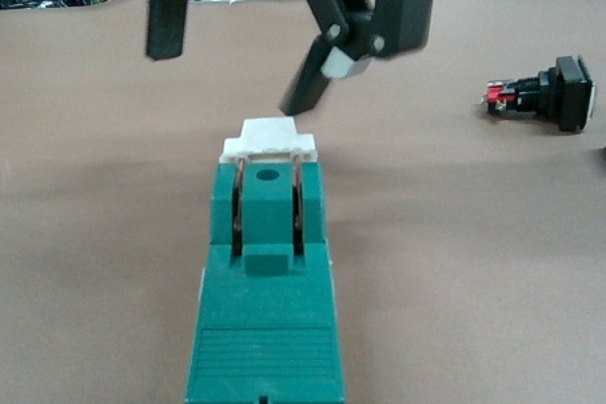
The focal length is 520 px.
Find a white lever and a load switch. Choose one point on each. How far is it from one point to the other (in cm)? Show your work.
White lever: at (271, 139), depth ≈ 21.3 cm
Load switch: at (268, 306), depth ≈ 15.9 cm
Offset in the image plane ≈ 6.4 cm
Depth offset = 21.3 - 15.9 = 5.4 cm
Distance = √(offset in the image plane² + depth offset²) = √(6.4² + 5.4²) = 8.4 cm
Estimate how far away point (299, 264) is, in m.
0.174
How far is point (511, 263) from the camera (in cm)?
22.3
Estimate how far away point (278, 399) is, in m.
0.134
